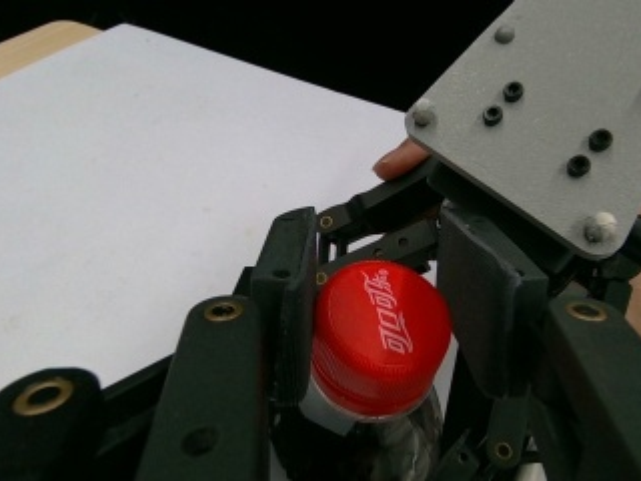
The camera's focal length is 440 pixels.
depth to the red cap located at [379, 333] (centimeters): 10
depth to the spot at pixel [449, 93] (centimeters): 11
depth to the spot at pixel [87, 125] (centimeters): 43
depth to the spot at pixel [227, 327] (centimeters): 7
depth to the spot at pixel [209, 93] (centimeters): 49
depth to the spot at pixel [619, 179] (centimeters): 9
